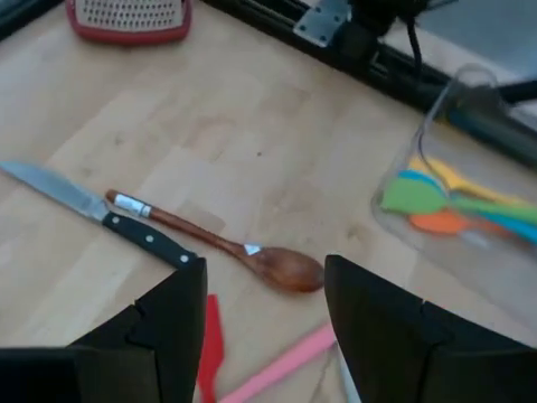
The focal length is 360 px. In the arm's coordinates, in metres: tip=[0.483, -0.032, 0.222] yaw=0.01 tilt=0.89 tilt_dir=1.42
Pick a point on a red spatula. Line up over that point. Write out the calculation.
Red spatula: at (212, 350)
Where the gripper would land: (190, 362)
Offset right in the picture ≈ 0.017 m
Offset up in the picture ≈ 0.009 m
Picture right, in the arm's axes = (cos(yaw), sin(yaw)) = (cos(0.01), sin(0.01)) = (1.000, 0.010)
Picture up, in the arm's axes = (-sin(yaw), cos(yaw)) = (-0.010, 1.000)
Move = offset right × picture right + offset up × picture up = 0.017 × (1.000, 0.010) + 0.009 × (-0.010, 1.000) = (0.017, 0.009) m
Goal = tip + move = (0.483, -0.032) + (0.017, 0.009) = (0.500, -0.023) m
Distance to move = √(0.017² + 0.009²) = 0.019 m
Lined up to begin with (within 0.02 m)? 0.019 < 0.02, so yes
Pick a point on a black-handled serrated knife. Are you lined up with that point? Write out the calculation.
Black-handled serrated knife: at (53, 185)
Where the gripper would land: (190, 362)
Offset right in the picture ≈ -0.140 m
Offset up in the picture ≈ 0.151 m
Picture right, in the arm's axes = (cos(yaw), sin(yaw)) = (cos(0.01), sin(0.01)) = (1.000, 0.010)
Picture up, in the arm's axes = (-sin(yaw), cos(yaw)) = (-0.010, 1.000)
Move = offset right × picture right + offset up × picture up = -0.140 × (1.000, 0.010) + 0.151 × (-0.010, 1.000) = (-0.142, 0.150) m
Goal = tip + move = (0.483, -0.032) + (-0.142, 0.150) = (0.341, 0.118) m
Distance to move = √((-0.142)² + 0.150²) = 0.207 m
Lined up (within 0.02 m)? 0.207 ≥ 0.02, so no
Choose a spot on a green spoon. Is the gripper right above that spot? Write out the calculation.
Green spoon: at (411, 195)
Where the gripper would land: (190, 362)
Offset right in the picture ≈ 0.227 m
Offset up in the picture ≈ 0.170 m
Picture right, in the arm's axes = (cos(yaw), sin(yaw)) = (cos(0.01), sin(0.01)) = (1.000, 0.010)
Picture up, in the arm's axes = (-sin(yaw), cos(yaw)) = (-0.010, 1.000)
Move = offset right × picture right + offset up × picture up = 0.227 × (1.000, 0.010) + 0.170 × (-0.010, 1.000) = (0.225, 0.172) m
Goal = tip + move = (0.483, -0.032) + (0.225, 0.172) = (0.708, 0.140) m
Distance to move = √(0.225² + 0.172²) = 0.283 m
Lined up (within 0.02 m)? 0.283 ≥ 0.02, so no
